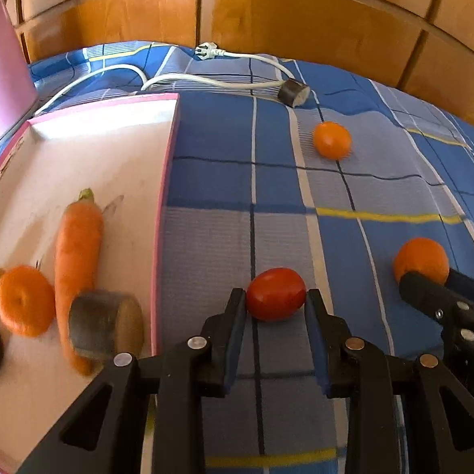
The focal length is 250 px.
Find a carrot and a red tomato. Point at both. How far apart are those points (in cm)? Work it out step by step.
Carrot: at (76, 247), depth ≈ 9.8 cm
Red tomato: at (275, 299), depth ≈ 11.5 cm
Offset across the image ≈ 10.5 cm
Depth offset = 11.5 − 9.8 = 1.7 cm
Distance = √(offset across the image² + depth offset²) = √(10.5² + 1.7²) = 10.6 cm
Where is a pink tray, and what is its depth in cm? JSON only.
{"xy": [131, 218], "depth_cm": 14.2}
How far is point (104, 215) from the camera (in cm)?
13.9
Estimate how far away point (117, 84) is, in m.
0.234
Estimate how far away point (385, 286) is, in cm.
14.9
